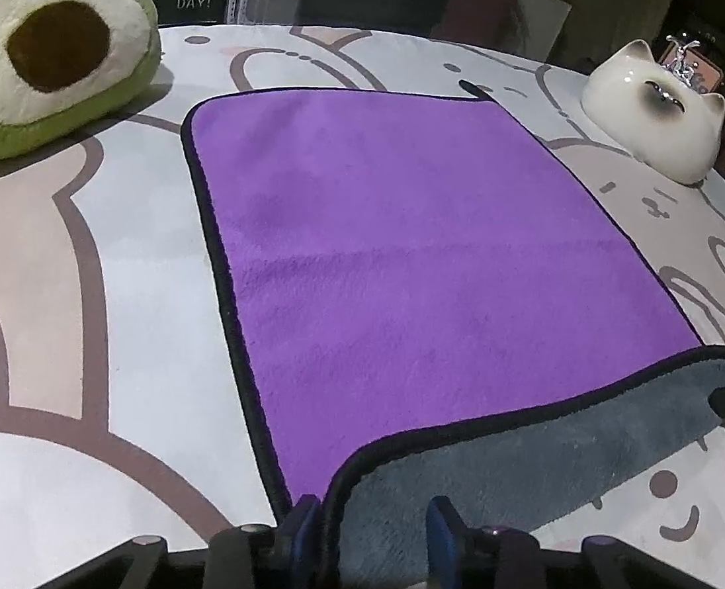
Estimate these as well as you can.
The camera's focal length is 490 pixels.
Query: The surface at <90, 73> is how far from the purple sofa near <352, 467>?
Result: There isn't a purple sofa in this view.
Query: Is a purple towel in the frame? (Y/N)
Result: Y
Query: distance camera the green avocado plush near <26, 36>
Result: roughly 0.216m
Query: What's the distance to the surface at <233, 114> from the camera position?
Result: roughly 0.320m
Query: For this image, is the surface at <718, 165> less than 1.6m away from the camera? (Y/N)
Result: N
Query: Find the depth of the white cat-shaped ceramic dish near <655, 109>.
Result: roughly 0.448m
